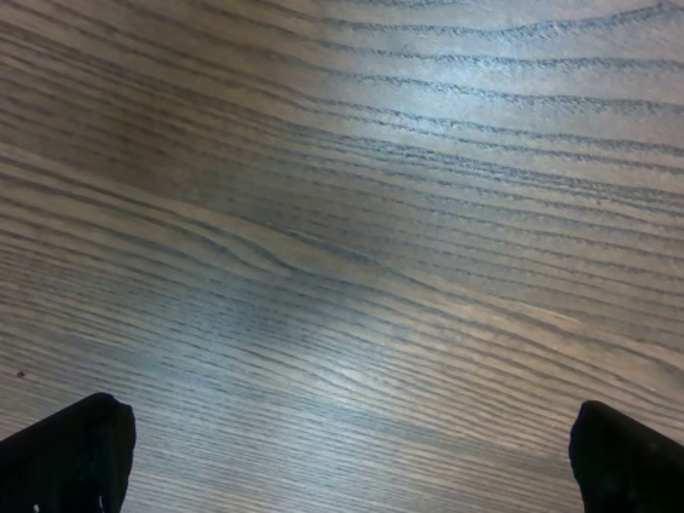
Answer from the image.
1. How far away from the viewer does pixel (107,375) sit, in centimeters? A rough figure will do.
20
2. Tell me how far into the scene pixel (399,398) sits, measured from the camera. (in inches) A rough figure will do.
8
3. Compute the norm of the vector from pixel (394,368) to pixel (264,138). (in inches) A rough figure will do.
4
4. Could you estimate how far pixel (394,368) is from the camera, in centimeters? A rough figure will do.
21
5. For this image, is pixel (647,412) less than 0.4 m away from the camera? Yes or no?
Yes.
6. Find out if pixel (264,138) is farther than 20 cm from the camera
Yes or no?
No.
